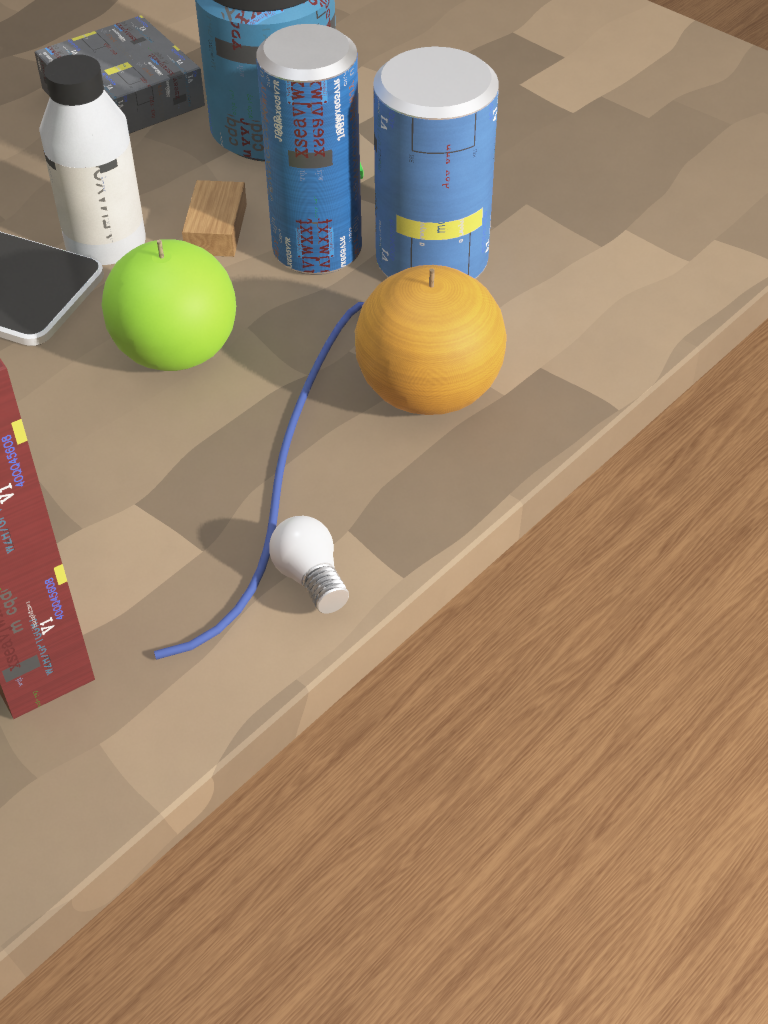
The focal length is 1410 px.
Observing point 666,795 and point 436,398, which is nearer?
point 436,398

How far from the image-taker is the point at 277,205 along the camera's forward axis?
0.792 metres

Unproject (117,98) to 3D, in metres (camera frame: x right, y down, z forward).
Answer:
(-0.170, -0.263, 0.897)

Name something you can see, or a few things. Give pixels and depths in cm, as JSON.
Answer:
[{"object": "can", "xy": [311, 146], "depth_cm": 75.3}]

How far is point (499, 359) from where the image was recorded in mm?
718

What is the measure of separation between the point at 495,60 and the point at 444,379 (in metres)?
0.372

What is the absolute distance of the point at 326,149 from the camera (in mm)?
756

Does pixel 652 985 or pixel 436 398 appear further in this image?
pixel 652 985

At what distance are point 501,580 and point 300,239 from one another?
2.661 feet

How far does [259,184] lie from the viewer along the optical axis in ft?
2.895

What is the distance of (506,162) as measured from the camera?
89.6 centimetres

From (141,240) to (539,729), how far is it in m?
0.766

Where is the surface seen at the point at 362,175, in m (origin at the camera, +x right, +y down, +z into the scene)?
(-0.013, -0.209, 0.877)

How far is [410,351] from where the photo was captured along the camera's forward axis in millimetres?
695

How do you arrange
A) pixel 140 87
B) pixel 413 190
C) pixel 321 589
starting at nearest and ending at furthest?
pixel 321 589
pixel 413 190
pixel 140 87

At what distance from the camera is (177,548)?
68.7 centimetres

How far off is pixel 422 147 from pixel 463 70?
1.91 inches

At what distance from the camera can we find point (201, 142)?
2.995 feet
